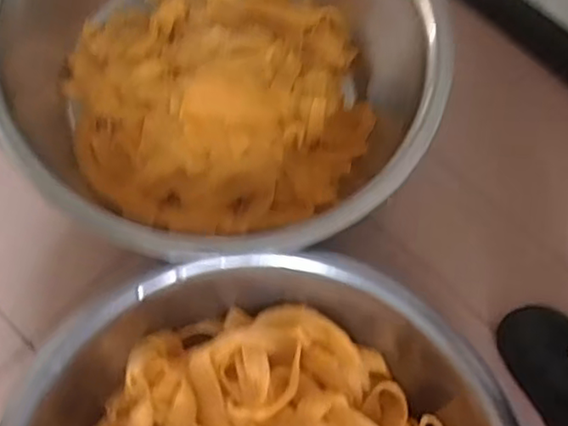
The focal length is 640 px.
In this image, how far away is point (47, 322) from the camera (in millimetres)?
837

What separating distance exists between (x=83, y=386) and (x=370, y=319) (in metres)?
0.368

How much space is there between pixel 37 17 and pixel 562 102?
2.646ft

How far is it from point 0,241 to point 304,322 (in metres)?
0.417

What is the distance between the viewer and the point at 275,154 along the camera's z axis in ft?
2.819

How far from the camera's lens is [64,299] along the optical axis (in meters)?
0.832

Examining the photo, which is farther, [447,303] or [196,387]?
[447,303]

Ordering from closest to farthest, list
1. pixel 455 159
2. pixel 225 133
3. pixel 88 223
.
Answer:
pixel 88 223
pixel 225 133
pixel 455 159

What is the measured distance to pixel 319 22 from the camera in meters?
0.984

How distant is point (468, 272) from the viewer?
92.8 centimetres

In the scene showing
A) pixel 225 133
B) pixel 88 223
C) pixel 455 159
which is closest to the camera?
pixel 88 223

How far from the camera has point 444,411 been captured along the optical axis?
2.626 ft

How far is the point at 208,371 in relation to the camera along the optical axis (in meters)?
0.770

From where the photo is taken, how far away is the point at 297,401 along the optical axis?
29.95 inches

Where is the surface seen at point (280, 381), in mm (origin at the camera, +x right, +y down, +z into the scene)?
(-5, 197, 780)

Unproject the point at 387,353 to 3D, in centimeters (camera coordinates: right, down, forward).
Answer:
(13.0, 17.7, 84.0)

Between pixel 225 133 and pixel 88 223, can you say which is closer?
pixel 88 223

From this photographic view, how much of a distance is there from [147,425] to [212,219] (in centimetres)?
26.9

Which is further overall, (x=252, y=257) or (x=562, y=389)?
(x=562, y=389)

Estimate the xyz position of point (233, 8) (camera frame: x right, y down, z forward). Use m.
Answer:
(-0.077, -0.316, 0.969)

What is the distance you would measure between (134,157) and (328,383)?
0.387 m

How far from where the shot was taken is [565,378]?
86.8 centimetres

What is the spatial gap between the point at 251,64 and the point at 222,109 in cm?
7.7
